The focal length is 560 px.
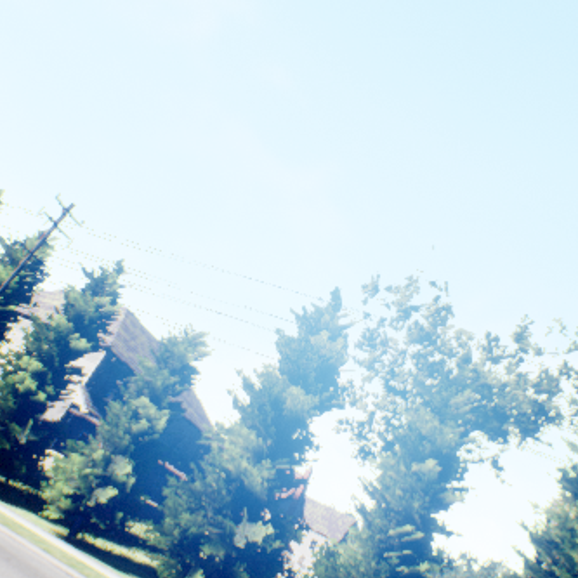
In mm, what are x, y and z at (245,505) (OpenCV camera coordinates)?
(-1434, 7509, 19178)

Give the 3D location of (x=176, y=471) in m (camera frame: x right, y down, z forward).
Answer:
(-7.27, 12.04, 36.89)

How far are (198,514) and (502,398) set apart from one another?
79.1 feet

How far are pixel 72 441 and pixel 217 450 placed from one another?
6.21 metres

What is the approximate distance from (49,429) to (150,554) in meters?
6.83

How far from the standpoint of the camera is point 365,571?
1607cm

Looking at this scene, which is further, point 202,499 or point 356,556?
point 202,499

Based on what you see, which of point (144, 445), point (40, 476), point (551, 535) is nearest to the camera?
point (551, 535)

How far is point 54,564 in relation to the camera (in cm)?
1506

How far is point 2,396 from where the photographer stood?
2376cm

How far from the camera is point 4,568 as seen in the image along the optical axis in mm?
11988

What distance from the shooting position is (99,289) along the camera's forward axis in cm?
2687

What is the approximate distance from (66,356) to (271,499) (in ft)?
38.6

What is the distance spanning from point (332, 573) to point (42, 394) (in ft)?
45.2

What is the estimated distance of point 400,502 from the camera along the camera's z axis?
17746mm

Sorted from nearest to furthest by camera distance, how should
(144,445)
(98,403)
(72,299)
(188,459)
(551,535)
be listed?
1. (551,535)
2. (144,445)
3. (72,299)
4. (98,403)
5. (188,459)

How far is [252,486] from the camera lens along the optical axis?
18.5 meters

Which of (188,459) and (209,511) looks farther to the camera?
(188,459)

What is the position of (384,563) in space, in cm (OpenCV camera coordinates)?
(285, 813, 1616)

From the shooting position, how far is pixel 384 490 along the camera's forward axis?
57.9 ft

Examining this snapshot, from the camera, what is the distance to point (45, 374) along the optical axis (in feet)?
79.2

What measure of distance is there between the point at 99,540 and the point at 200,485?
22.9 feet

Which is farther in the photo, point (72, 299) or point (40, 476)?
point (40, 476)
